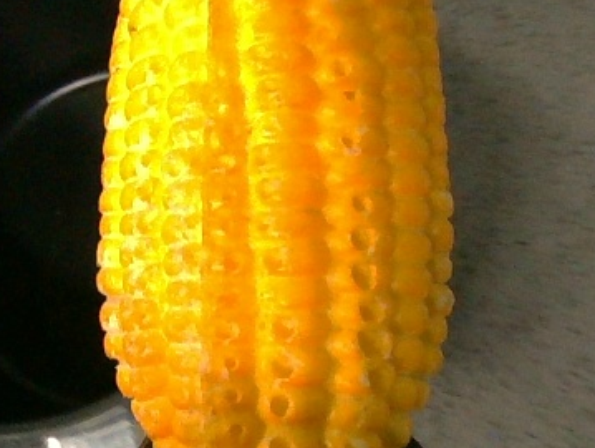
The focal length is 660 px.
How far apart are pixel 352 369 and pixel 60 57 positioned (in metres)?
0.245

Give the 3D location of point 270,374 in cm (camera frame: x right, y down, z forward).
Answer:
(-0.3, 1.6, 7.0)

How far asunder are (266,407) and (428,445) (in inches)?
7.26

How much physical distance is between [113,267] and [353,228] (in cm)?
3.0

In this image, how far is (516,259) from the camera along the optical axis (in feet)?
0.827

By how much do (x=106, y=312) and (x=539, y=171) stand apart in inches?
8.46

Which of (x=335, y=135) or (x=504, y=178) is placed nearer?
(x=335, y=135)

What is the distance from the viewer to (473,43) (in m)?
0.279

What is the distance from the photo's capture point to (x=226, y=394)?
69mm

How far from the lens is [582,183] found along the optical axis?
0.258 meters

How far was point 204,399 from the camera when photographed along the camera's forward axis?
0.069m

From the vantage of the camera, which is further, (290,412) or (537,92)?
(537,92)

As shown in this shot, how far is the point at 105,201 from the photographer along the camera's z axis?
0.083m

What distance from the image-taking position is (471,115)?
0.270 meters

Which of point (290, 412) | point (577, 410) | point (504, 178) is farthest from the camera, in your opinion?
point (504, 178)

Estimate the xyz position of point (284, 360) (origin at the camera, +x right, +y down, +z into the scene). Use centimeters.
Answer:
(-0.1, 1.5, 7.0)

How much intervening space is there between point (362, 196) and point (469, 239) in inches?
7.48

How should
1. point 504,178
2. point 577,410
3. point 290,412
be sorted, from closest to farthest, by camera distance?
1. point 290,412
2. point 577,410
3. point 504,178

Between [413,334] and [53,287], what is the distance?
0.223m

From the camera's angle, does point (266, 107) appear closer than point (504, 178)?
Yes

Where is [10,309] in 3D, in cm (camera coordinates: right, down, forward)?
(-12.2, 3.6, 26.7)

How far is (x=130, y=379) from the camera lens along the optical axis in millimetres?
76

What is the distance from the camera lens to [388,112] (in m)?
0.079
